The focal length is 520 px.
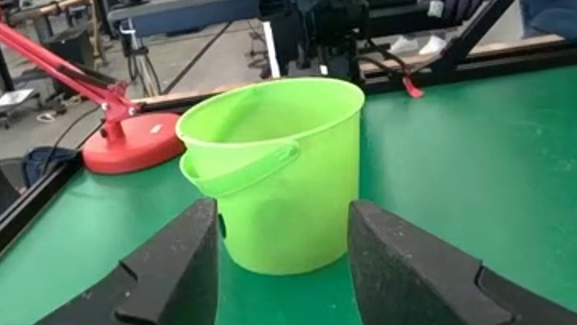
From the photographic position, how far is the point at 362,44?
2.818 ft

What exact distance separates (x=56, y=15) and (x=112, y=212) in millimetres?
4730

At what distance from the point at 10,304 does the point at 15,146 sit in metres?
3.775

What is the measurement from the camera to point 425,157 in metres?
0.537

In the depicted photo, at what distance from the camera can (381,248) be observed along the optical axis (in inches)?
3.49

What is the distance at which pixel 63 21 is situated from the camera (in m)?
4.811

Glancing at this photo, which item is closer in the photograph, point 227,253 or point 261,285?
point 261,285

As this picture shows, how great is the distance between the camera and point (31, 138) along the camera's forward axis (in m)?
3.847

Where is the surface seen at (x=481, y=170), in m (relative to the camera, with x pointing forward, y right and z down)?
(0.500, 0.177, 0.007)

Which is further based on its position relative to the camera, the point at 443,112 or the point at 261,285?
the point at 443,112

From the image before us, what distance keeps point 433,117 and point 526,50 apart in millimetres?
258

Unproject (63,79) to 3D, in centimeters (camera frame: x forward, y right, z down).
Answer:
(64.7, -29.6, -10.9)

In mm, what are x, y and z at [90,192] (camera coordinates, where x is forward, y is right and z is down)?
(592, -234, 36)

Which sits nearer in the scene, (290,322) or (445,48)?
(290,322)

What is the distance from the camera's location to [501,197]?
453mm

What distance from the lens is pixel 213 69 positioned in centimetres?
449.0

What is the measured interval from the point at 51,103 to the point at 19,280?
4.636 meters

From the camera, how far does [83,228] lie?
0.514 m

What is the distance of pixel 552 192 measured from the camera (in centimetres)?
44.7

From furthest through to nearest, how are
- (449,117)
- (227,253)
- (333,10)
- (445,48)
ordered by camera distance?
(445,48) → (333,10) → (449,117) → (227,253)

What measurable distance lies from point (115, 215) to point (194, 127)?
0.166 m

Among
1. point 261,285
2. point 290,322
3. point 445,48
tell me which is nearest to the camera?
point 290,322

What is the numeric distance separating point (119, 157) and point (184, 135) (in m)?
0.257
